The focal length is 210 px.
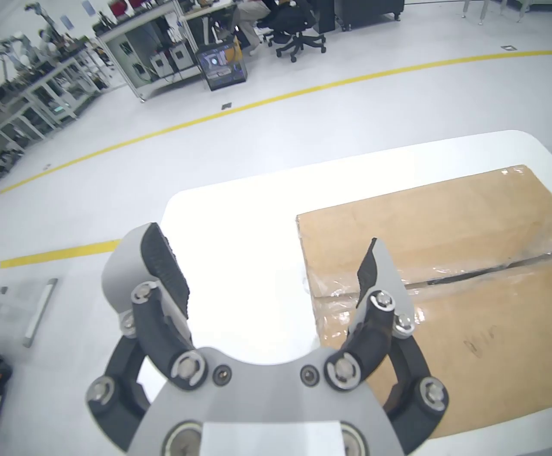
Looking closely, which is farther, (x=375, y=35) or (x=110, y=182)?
(x=375, y=35)

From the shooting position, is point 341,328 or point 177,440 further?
point 341,328

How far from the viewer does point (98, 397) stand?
0.205ft

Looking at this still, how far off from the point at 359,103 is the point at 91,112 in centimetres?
415.4

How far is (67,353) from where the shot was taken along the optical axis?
1.086 meters

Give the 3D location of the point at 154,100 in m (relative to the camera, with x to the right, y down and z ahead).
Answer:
(-1.554, -1.755, 2.710)

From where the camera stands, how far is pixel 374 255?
106 mm

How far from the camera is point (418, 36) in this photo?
2.113 metres

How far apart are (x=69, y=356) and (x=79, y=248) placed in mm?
806

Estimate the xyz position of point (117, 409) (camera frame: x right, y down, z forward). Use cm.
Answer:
(-4.9, 5.8, 6.0)

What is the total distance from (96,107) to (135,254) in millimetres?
4784

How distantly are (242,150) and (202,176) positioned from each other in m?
0.387

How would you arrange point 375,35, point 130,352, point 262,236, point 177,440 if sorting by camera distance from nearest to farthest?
1. point 177,440
2. point 130,352
3. point 262,236
4. point 375,35

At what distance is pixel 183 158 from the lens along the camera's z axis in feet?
5.962

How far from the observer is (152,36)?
245.0 centimetres

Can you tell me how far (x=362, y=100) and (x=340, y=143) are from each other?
568mm

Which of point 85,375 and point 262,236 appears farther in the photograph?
point 85,375

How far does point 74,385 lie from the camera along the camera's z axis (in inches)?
38.71

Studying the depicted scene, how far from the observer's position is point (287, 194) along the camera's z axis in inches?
20.80

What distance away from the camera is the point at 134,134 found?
2.318 meters

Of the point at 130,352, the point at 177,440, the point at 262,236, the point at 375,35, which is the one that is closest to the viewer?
the point at 177,440

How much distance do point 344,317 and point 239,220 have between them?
1.202 ft

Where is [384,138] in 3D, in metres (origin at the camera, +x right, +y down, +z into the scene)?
(0.804, -0.633, 1.398)
